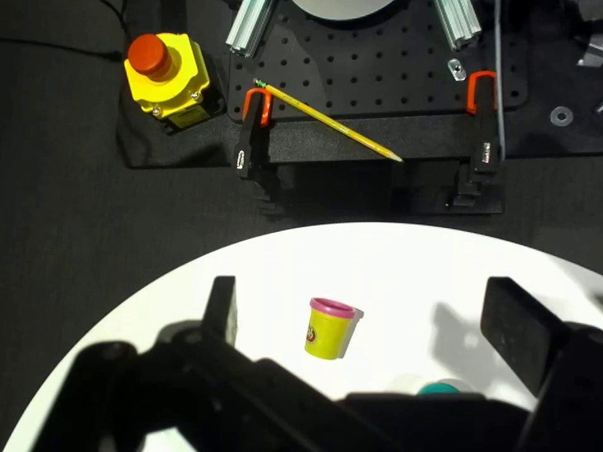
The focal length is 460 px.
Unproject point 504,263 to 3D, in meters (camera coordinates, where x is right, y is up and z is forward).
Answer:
(0.209, -0.039, 0.490)

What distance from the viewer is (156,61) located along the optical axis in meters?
0.458

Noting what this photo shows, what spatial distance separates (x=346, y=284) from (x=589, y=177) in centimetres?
92.9

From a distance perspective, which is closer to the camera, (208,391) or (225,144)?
(208,391)

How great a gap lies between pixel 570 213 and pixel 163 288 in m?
1.017

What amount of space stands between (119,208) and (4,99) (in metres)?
0.615

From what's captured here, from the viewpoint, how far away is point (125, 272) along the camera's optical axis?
1390 mm

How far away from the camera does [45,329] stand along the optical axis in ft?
4.643

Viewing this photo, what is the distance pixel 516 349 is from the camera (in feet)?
0.467

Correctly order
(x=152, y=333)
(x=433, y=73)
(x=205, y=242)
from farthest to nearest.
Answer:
1. (x=205, y=242)
2. (x=152, y=333)
3. (x=433, y=73)

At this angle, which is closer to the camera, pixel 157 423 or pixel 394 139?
pixel 157 423

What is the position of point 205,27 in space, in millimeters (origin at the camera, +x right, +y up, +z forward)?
(-113, 233, 537)

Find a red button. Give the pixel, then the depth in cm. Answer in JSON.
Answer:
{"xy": [161, 69], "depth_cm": 46.6}

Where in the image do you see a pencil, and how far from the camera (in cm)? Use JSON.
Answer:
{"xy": [332, 122], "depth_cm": 48.3}

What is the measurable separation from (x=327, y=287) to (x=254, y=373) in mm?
435

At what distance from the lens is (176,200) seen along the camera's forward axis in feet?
4.545

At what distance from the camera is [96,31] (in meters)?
1.515

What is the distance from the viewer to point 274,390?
8.8 cm

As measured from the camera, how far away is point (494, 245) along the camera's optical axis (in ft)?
1.619

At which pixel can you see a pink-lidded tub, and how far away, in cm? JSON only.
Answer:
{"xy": [329, 329], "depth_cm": 47.9}
